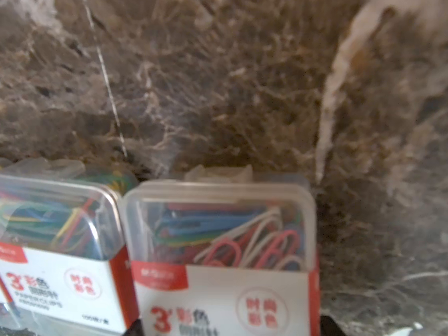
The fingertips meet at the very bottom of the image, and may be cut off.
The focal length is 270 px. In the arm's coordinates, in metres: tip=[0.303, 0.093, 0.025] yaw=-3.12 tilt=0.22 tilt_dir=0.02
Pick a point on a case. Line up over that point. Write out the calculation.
Case: at (45, 205)
Going straight down, the gripper lands at: (233, 331)
Offset right in the picture ≈ -0.059 m
Offset up in the picture ≈ 0.043 m
Picture right, in the arm's axes = (cos(yaw), sin(yaw)) = (cos(-3.12), sin(-3.12)) = (-1.000, -0.022)
Picture up, in the arm's axes = (-sin(yaw), cos(yaw)) = (0.022, -1.000)
Move = offset right × picture right + offset up × picture up = -0.059 × (-1.000, -0.022) + 0.043 × (0.022, -1.000) = (0.060, -0.042) m
New position = tip + move = (0.303, 0.093) + (0.060, -0.042) = (0.363, 0.051) m
Length of the move = √(0.060² + (-0.042)²) = 0.073 m
Lined up to begin with (within 0.02 m)? 0.073 ≥ 0.02, so no
